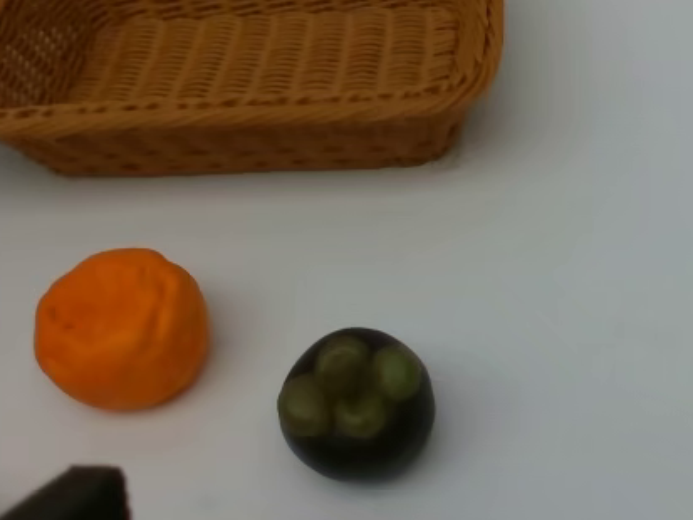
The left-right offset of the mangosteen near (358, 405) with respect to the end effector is 0.045m left.
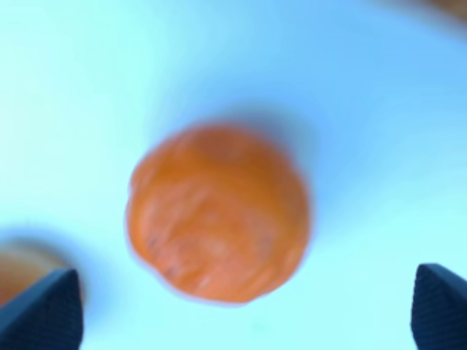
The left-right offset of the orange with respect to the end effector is 0.007m left.
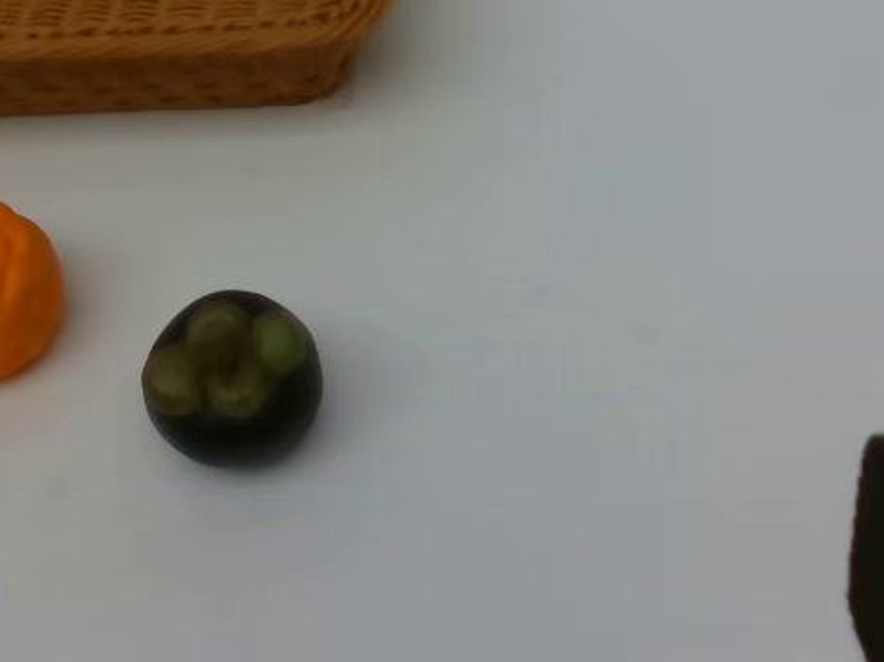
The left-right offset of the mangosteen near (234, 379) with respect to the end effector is 0.045m left.
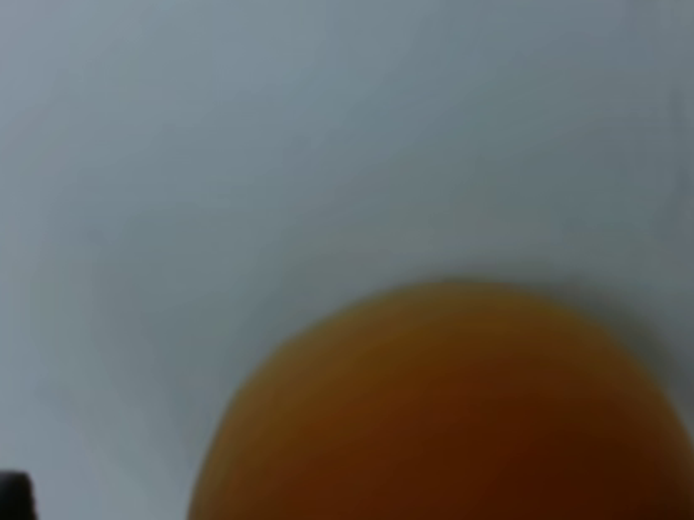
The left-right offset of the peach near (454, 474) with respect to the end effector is 0.005m right.
